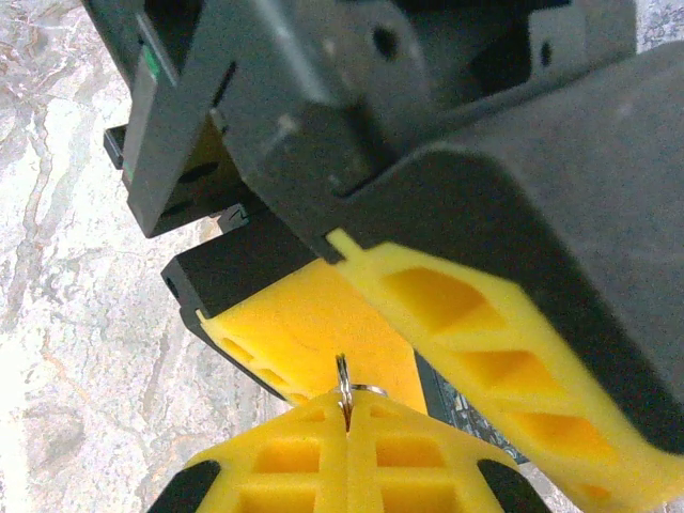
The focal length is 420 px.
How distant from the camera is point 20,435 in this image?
0.659 feet

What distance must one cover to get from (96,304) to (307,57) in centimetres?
25.1

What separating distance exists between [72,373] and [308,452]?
202 millimetres

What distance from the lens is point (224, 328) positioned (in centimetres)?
9.5

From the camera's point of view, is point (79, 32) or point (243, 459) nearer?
point (243, 459)

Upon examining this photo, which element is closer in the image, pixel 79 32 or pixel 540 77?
pixel 540 77

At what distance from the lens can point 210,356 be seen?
0.238m

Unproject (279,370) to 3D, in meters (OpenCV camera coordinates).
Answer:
(-0.015, 0.027, 0.098)

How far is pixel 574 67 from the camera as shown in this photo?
0.049 metres

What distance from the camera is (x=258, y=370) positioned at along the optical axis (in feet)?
0.344

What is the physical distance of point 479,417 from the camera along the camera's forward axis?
7.05 inches

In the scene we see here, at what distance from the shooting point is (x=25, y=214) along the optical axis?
252mm

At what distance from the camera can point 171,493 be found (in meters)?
0.057

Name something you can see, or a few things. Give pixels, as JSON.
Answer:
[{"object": "key ring", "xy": [344, 374]}]

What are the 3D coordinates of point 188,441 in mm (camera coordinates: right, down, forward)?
(-81, 96, 216)

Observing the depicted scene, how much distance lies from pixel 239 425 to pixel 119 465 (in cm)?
6.0

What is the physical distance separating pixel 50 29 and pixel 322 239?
1.307ft
